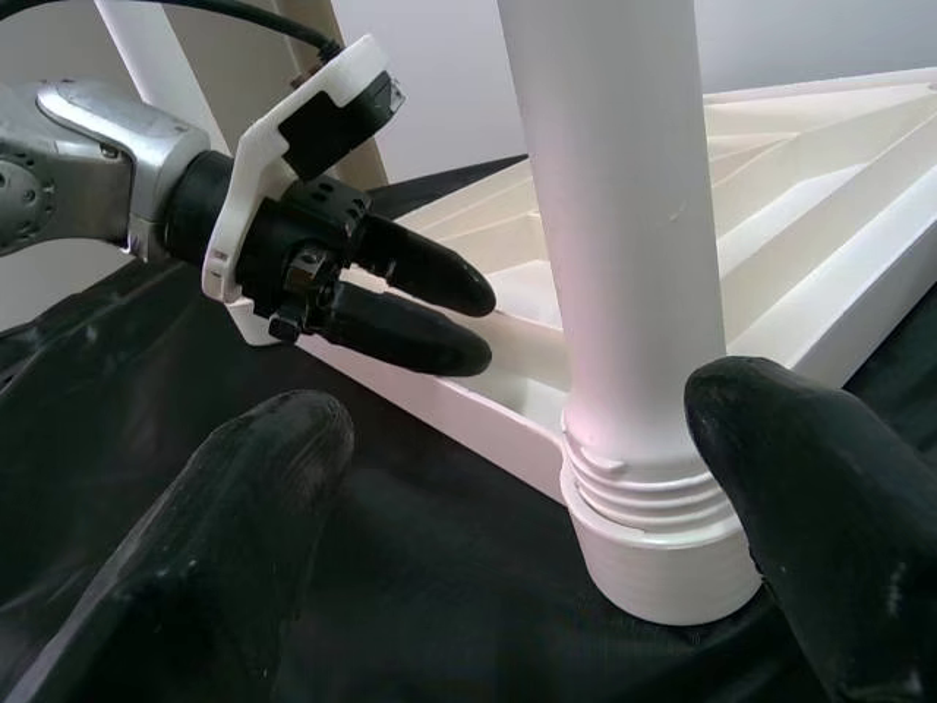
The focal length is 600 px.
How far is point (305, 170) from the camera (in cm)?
20.5
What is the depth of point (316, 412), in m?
0.088
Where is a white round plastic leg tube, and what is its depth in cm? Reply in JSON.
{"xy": [606, 72], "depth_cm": 11.3}
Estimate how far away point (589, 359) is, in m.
0.147
